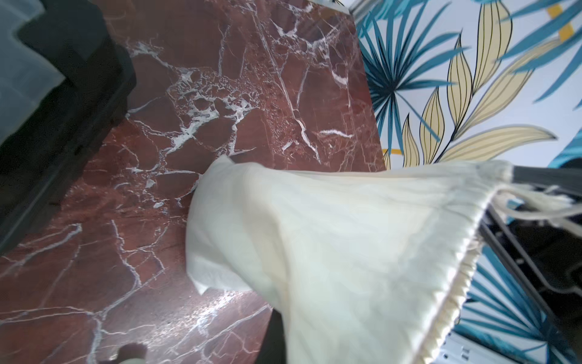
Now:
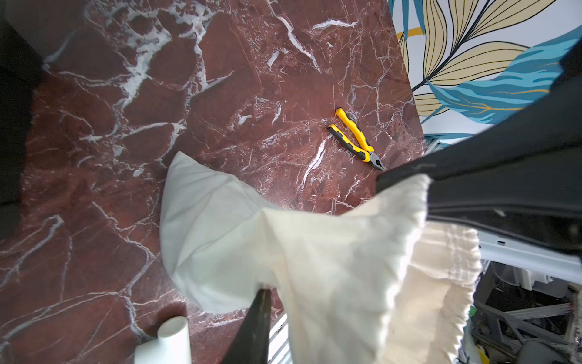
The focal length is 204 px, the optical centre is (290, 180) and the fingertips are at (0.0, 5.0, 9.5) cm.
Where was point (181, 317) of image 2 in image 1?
[140, 359]
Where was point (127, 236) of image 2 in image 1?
[126, 259]
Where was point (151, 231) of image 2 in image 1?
[148, 259]
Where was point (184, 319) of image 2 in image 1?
[143, 362]
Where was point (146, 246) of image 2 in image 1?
[138, 272]
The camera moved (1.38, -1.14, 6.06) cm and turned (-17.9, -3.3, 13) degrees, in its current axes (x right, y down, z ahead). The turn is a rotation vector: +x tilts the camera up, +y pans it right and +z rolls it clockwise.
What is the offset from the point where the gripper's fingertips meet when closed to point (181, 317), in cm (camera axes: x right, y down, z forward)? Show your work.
In image 1: (140, 359)
Lens distortion: small
Without the rotation = (140, 359) rotated by (17.9, 3.3, -13) degrees = (211, 285)
Parallax in y = 285 - 317 = -32 px
Pixels from centre = 285 - 180 = 105 px
Depth = (focal length · move down - pixels from centre · move ahead) / parallax = (204 · (-1.14) - 105 · 6.06) / (-32) = (-232.56 - 636.3) / (-32) = -868.86 / (-32) = 27.2 cm
Right of the camera ≈ -14.6 cm
Down from the camera ≈ 17.0 cm
Offset = (right, down, depth) - fingertips = (-14.6, 17.0, 27.2) - (0.0, 5.0, 9.5) = (-14.6, 12.0, 17.7) cm
Between the fingers? no
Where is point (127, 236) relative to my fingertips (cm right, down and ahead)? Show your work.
In image 1: (126, 259)
Lens distortion: small, but non-square pixels can throw off triangulation
Depth by eye ≈ 25.6 cm
Right of the camera ≈ -20.5 cm
Down from the camera ≈ 6.5 cm
Offset = (right, down, depth) - fingertips = (-20.5, 6.5, 25.6) - (0.0, 5.0, 9.5) = (-20.5, 1.5, 16.1) cm
Between the fingers? no
